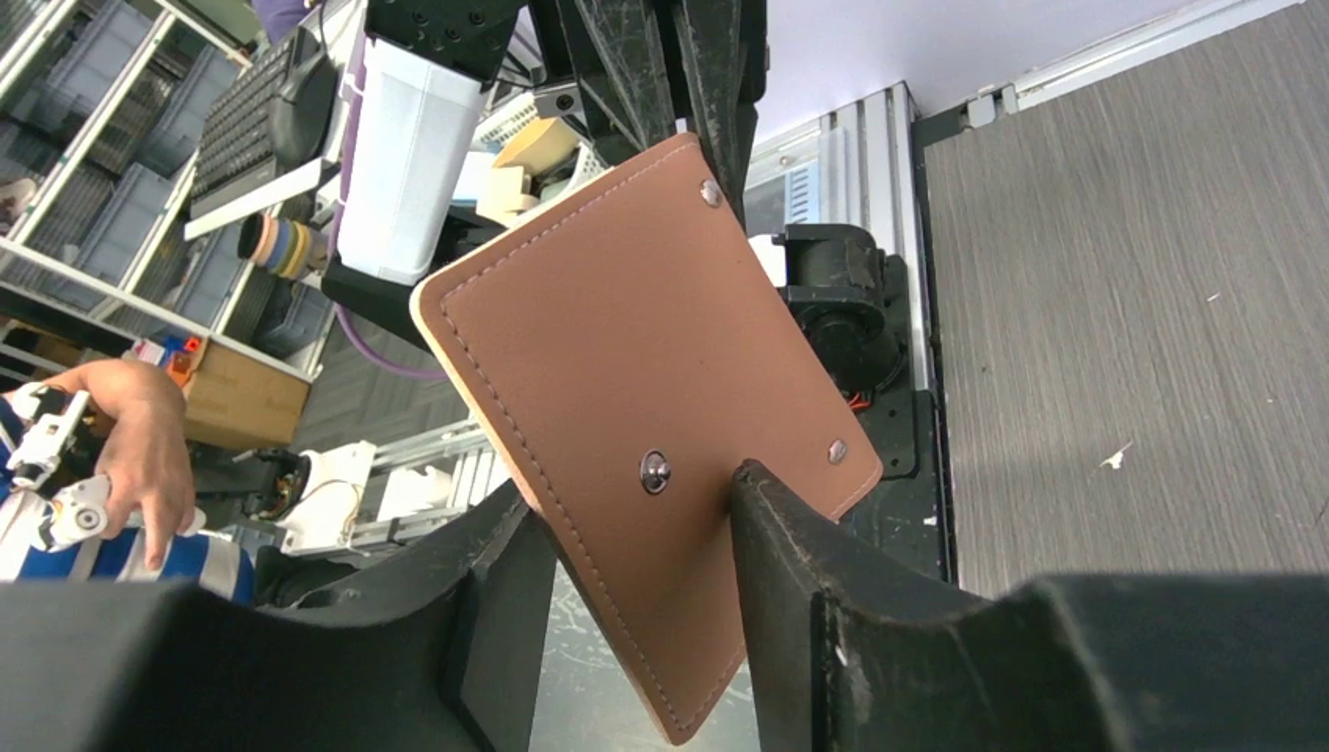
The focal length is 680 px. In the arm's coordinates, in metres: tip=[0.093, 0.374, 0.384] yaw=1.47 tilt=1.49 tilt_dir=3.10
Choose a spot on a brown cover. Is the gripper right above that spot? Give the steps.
Brown cover: at (607, 325)
Where the gripper would land: (642, 466)
Offset right in the image ≈ 0.015 m (measured in the arm's xy plane; from this camera angle, the point appears left of the landing spot)
Offset up in the image ≈ 0.013 m
Image right, in the arm's axes = (cos(yaw), sin(yaw)) = (cos(1.47), sin(1.47)) = (0.101, 0.995)
Image up, in the arm's axes = (-sin(yaw), cos(yaw)) = (-0.995, 0.101)
Move = offset right * image right + offset up * image up = 0.015 * (0.101, 0.995) + 0.013 * (-0.995, 0.101) = (-0.011, 0.016) m
New position = tip + move = (0.093, 0.374) + (-0.011, 0.016) = (0.082, 0.390) m
Distance to move = sqrt((-0.011)^2 + 0.016^2) = 0.019 m
Lined up (within 0.02 m)? 0.019 < 0.02, so yes
